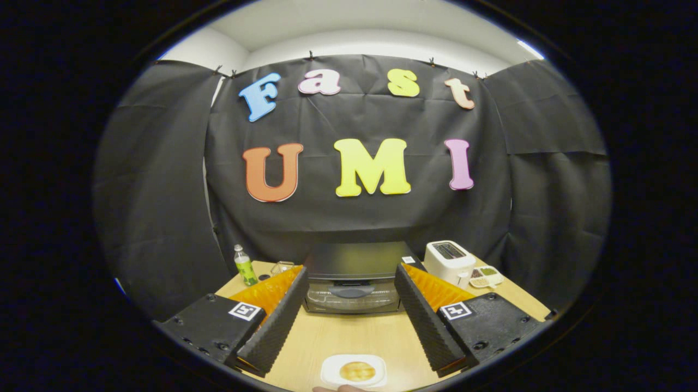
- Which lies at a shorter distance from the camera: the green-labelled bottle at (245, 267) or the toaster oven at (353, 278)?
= toaster oven
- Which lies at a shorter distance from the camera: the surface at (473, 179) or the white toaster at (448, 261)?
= white toaster at (448, 261)
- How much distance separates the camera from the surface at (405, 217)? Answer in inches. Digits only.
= 30.6
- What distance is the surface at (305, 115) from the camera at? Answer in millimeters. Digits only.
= 773
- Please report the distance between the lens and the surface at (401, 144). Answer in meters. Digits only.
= 0.802
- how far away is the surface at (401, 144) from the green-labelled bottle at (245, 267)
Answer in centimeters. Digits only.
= 90.9
